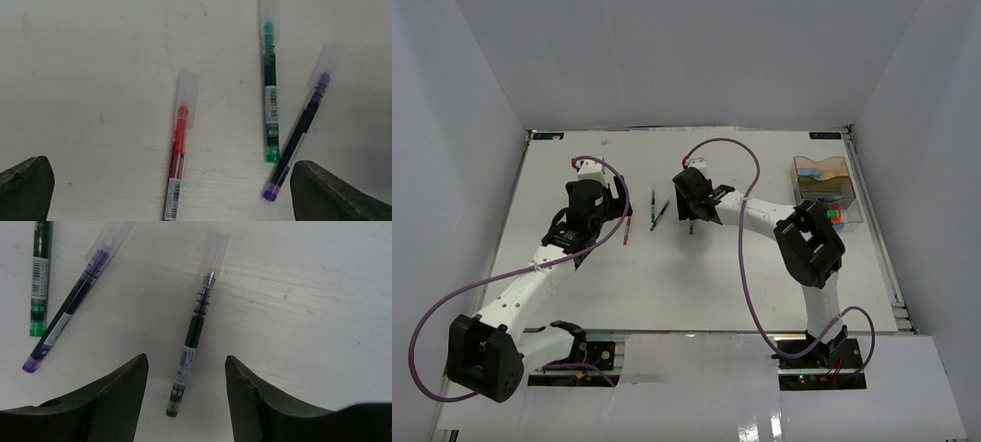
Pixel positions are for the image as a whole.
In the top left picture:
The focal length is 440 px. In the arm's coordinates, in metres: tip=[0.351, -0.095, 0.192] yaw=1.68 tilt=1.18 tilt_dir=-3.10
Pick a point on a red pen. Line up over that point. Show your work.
Red pen: pixel (174, 172)
Spot straight below the gripper: (140, 213)
Error right in the image ≈ 0.023 m
Error up in the image ≈ 0.029 m
Image right, in the arm's axes = (cos(yaw), sin(yaw)) = (cos(1.68), sin(1.68)) = (-0.109, 0.994)
Image up, in the arm's axes = (-sin(yaw), cos(yaw)) = (-0.994, -0.109)
Move = error right × image right + error up × image up = 0.023 × (-0.109, 0.994) + 0.029 × (-0.994, -0.109) = (-0.031, 0.020) m
Goal = tip + move = (0.351, -0.095) + (-0.031, 0.020) = (0.320, -0.075) m
Distance to move = √((-0.031)² + 0.020²) = 0.037 m
Lined up before moving (within 0.02 m)? 0.037 ≥ 0.02, so no
